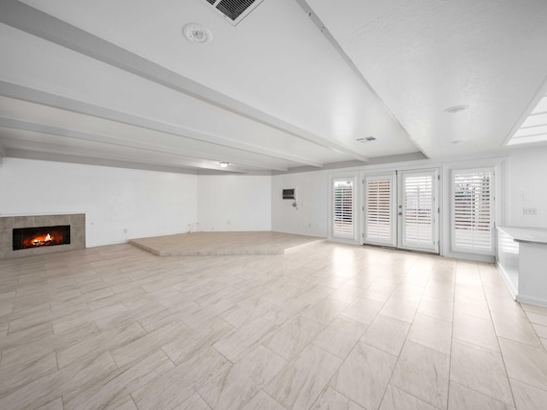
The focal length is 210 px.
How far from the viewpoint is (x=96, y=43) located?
152 cm

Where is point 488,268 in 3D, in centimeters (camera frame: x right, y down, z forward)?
(420, 124, 425)

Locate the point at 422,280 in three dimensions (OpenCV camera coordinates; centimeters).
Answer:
(245, 125, 354)

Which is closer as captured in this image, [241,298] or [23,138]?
[241,298]

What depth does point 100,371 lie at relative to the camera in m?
1.56

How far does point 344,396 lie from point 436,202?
208 inches

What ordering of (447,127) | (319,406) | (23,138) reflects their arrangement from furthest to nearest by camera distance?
(23,138)
(447,127)
(319,406)

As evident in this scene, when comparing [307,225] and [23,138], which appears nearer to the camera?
[23,138]

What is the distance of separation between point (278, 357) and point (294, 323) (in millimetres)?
532

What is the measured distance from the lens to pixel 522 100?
230 cm

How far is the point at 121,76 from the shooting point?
2.09 meters

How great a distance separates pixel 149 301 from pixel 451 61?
13.0 ft

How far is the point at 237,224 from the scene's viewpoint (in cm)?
833

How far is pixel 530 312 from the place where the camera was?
8.55 ft

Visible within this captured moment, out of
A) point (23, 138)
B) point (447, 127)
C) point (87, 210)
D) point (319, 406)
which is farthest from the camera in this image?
point (87, 210)

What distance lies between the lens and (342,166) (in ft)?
21.9

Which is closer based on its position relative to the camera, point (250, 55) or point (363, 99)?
point (250, 55)

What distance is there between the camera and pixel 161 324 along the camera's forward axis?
86.5 inches

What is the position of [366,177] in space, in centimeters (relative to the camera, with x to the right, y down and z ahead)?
(270, -82, 620)

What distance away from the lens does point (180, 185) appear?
7780 mm

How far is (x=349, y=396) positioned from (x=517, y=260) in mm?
3338

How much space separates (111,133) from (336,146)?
14.7ft

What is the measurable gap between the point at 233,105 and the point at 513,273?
4.63 m
